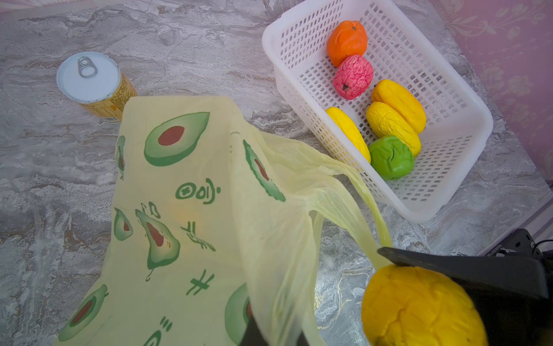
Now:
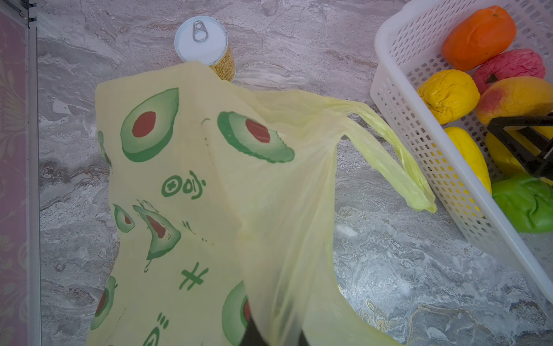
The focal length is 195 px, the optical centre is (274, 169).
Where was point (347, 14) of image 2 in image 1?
[241, 39]
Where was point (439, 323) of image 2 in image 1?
[360, 282]
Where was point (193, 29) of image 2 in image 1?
[79, 65]
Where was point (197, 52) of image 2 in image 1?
[86, 88]
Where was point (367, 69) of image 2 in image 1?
[267, 84]
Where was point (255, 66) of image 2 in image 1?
[161, 93]
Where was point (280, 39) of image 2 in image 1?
[182, 65]
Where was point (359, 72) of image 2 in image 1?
[260, 87]
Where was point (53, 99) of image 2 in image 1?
out of view
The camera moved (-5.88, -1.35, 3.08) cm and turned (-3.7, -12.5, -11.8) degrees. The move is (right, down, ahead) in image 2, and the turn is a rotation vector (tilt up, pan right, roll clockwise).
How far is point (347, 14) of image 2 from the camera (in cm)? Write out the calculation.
In image 1: (241, 39)
Lens distortion: small, but non-square pixels can throw off triangulation
Depth by eye ≈ 35.2 cm
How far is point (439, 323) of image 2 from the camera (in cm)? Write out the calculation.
In image 1: (360, 282)
Lens distortion: small, but non-square pixels can throw off triangulation
Depth by eye ≈ 27.9 cm
